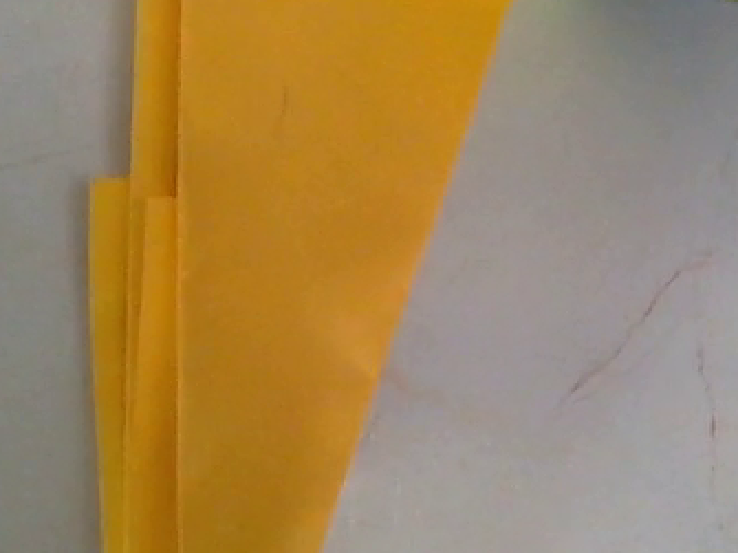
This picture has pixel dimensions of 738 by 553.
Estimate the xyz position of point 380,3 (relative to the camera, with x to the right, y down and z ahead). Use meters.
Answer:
(0.002, -0.035, 0.112)

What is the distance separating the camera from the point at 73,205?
0.095 m

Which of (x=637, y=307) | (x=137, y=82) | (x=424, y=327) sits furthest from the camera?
(x=637, y=307)

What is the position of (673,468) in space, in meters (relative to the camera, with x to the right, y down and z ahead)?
(0.058, 0.037, 0.160)

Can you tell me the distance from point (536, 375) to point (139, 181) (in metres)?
0.069

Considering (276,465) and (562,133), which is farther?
(562,133)

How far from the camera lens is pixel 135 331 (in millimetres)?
99

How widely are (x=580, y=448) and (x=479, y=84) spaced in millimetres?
64

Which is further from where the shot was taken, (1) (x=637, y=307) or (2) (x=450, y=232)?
(1) (x=637, y=307)

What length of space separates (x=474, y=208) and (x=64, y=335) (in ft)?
0.191

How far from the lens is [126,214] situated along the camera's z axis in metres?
0.098

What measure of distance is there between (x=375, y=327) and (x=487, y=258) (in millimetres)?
22

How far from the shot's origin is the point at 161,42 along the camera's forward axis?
0.320 ft

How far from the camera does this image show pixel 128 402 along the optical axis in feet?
0.325

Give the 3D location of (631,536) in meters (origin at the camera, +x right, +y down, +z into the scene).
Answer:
(0.048, 0.048, 0.154)

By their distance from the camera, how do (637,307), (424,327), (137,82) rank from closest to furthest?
(137,82)
(424,327)
(637,307)

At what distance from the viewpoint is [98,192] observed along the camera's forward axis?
96 millimetres

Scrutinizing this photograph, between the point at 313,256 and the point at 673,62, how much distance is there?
3.09 inches

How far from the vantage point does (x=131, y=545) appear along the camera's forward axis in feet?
0.328

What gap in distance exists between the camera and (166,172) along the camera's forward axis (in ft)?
0.326

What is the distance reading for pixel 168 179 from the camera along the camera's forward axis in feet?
0.327

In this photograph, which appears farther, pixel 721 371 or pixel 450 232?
pixel 721 371

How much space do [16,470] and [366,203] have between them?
0.051 m
